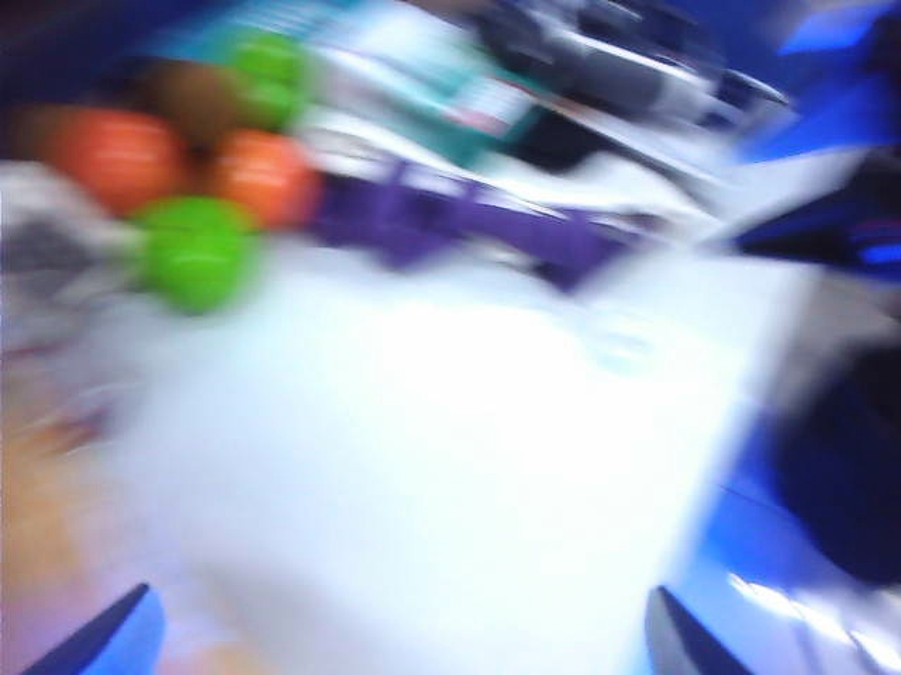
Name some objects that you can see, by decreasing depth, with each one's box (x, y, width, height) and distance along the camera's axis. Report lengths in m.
green ball: [239, 75, 61, 56], 0.491 m
green ball: [232, 30, 73, 54], 0.487 m
purple plastic part: [311, 160, 345, 131], 0.478 m
orange ball: [210, 129, 111, 100], 0.476 m
brown ball: [146, 60, 96, 89], 0.440 m
orange ball: [49, 108, 138, 107], 0.439 m
green ball: [134, 197, 122, 117], 0.426 m

